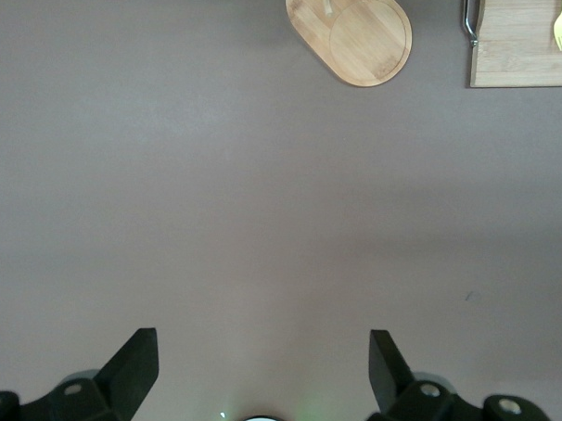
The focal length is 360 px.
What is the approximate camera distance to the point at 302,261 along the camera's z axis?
637mm

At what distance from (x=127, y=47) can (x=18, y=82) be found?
7.69 inches

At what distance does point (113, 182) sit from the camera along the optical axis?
625 mm

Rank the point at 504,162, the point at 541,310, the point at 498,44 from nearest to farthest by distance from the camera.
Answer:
the point at 498,44
the point at 504,162
the point at 541,310

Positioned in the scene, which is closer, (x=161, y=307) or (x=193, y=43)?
(x=193, y=43)

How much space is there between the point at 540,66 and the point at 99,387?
0.694 m

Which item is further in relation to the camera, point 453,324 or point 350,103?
point 453,324

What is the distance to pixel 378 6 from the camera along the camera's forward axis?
0.551 m

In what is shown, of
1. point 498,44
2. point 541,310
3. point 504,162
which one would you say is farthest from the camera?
point 541,310

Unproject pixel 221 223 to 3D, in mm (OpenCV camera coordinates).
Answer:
(-105, 22, 631)

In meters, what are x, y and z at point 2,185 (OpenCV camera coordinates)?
(-0.490, -0.043, 0.633)

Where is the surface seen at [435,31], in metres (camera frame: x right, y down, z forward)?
(0.243, -0.282, 0.563)

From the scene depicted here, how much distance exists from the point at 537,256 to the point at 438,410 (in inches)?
26.21

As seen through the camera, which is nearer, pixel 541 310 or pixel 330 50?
pixel 330 50

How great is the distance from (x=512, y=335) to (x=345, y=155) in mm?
455

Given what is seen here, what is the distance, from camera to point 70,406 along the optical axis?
0.097m

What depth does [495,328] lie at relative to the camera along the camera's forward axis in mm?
646

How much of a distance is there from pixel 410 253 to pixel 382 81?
0.295 metres

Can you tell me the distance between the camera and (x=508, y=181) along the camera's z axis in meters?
0.599

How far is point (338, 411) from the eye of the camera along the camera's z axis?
2.256 feet

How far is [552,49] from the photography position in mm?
546

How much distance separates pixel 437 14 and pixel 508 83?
0.157 meters

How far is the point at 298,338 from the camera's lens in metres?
0.664
